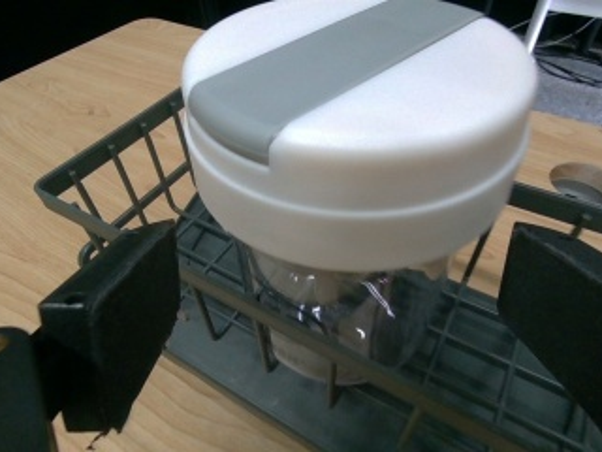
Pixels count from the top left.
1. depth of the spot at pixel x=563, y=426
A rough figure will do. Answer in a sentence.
Seen from the camera, the spot at pixel x=563, y=426 lies at a depth of 7 inches.
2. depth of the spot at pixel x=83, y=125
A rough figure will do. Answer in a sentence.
Seen from the camera, the spot at pixel x=83, y=125 lies at a depth of 15 inches.
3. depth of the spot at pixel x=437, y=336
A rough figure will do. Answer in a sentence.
Seen from the camera, the spot at pixel x=437, y=336 lies at a depth of 8 inches.
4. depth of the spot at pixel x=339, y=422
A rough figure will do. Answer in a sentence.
Seen from the camera, the spot at pixel x=339, y=422 lies at a depth of 7 inches.
